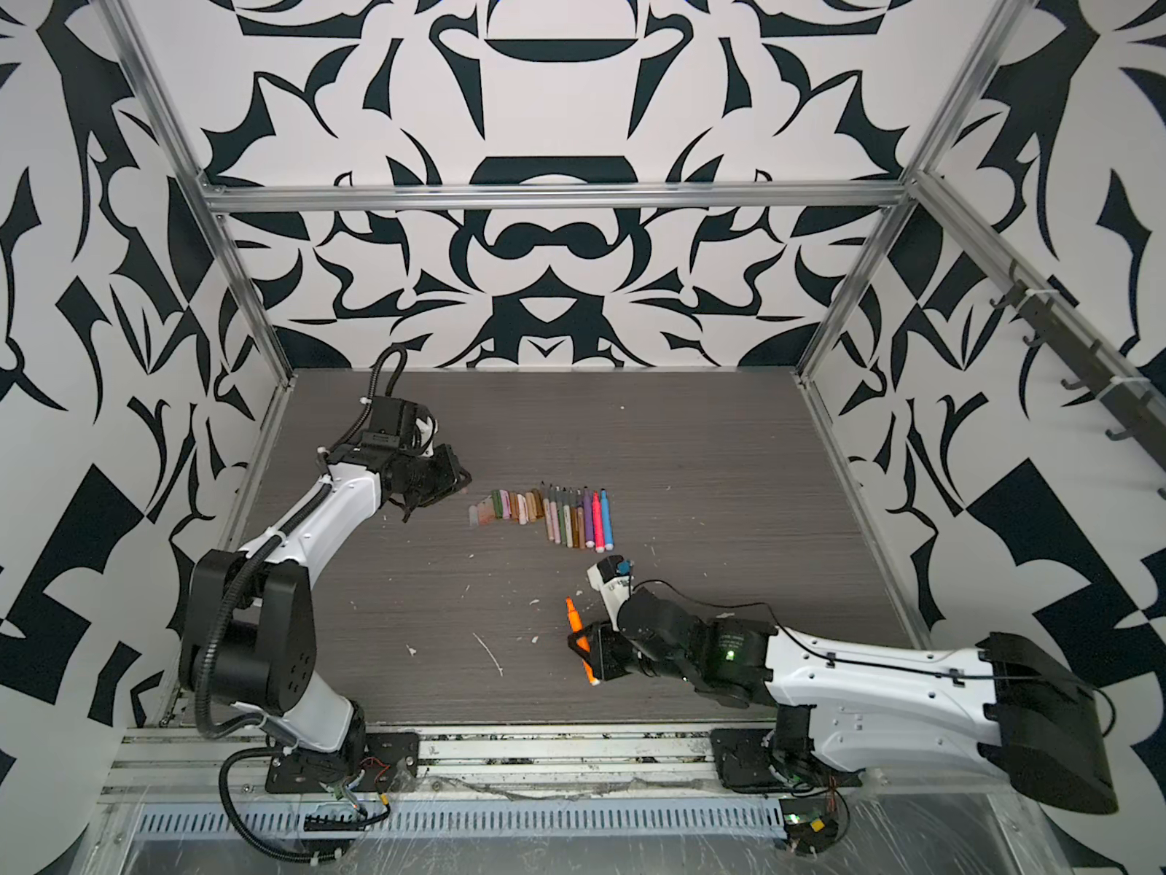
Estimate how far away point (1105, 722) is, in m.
0.464
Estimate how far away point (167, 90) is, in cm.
83.5
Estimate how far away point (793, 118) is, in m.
0.872
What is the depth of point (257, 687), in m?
0.445
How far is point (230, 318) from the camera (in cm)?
108.2
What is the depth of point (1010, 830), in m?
0.704
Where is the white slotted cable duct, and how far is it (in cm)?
(250, 819), 71.3 cm
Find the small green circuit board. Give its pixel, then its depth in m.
(811, 835), 0.709 m
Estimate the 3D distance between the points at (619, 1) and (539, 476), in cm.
74.7
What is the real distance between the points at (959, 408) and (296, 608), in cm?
96.3
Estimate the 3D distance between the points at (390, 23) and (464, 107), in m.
0.143
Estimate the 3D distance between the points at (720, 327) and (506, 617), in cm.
75.4
